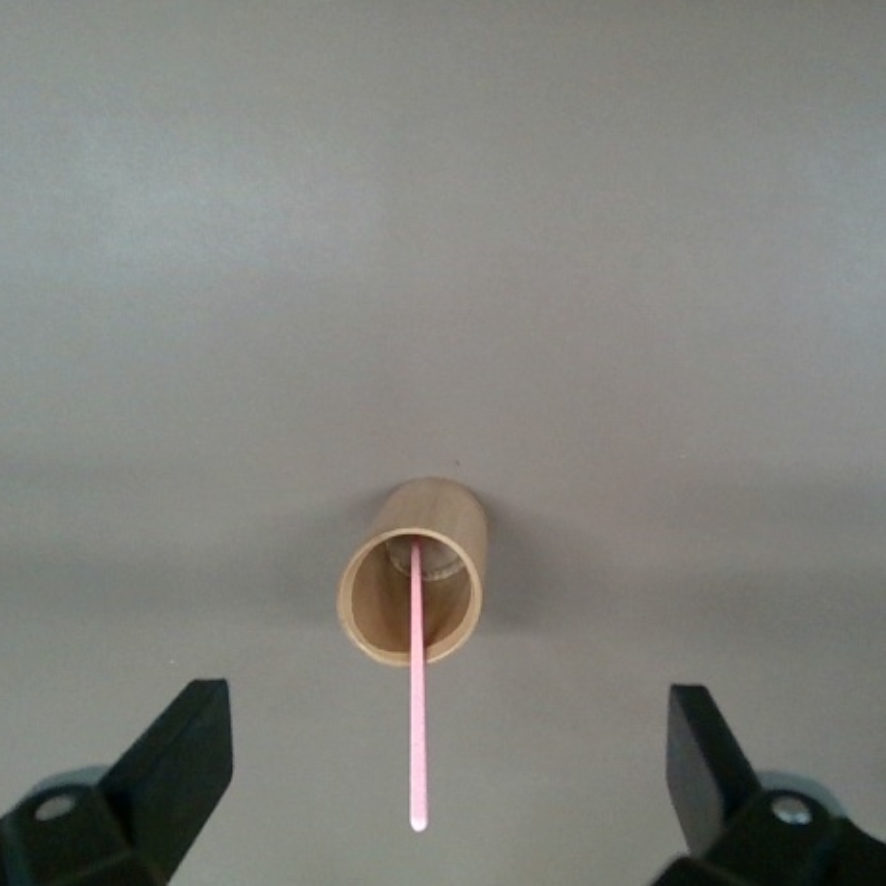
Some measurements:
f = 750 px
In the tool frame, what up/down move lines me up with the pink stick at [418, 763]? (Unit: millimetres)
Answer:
You'd move 121 millimetres down.
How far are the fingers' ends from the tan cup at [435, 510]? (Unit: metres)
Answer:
That's about 0.284 metres.
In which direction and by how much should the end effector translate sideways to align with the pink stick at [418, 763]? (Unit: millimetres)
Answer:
30 millimetres left.
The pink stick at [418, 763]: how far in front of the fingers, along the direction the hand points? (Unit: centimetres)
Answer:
Around 17.8 centimetres to go.
